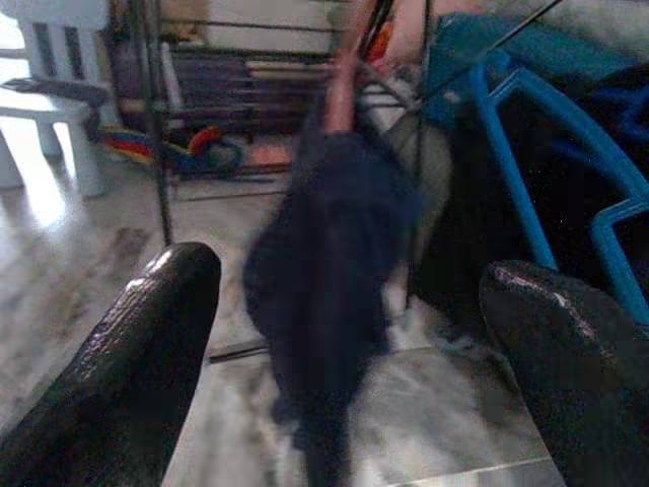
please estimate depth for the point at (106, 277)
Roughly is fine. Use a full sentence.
Relative to the camera, the point at (106, 277) sits at a depth of 110 centimetres.
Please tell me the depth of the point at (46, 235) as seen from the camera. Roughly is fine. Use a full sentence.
The camera sees the point at (46, 235) at a depth of 120 centimetres.
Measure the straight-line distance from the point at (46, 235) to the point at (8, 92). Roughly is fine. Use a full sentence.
The distance of the point at (46, 235) from the point at (8, 92) is about 40 centimetres.
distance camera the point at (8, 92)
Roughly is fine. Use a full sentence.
The distance between the lens and the point at (8, 92) is 113 centimetres.
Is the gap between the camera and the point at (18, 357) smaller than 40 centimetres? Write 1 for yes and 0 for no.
0
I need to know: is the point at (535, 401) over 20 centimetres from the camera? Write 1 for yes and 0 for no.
0
